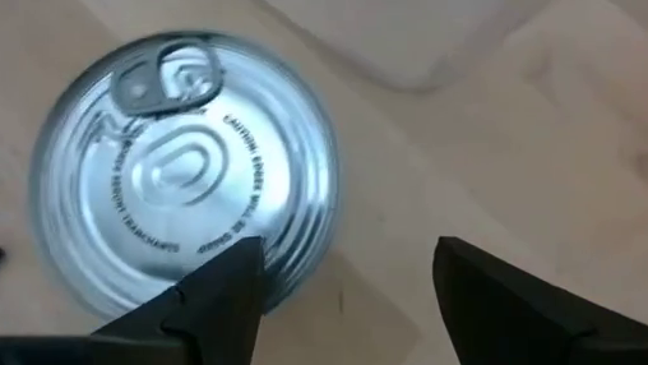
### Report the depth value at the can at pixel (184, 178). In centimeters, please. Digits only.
10.3

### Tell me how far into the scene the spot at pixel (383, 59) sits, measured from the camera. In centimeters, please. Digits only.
14.9

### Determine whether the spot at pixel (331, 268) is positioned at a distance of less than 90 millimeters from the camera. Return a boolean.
False

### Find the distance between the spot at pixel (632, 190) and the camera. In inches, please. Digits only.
5.6

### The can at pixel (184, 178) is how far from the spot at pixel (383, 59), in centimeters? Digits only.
8.4

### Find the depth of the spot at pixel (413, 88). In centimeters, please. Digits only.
14.7

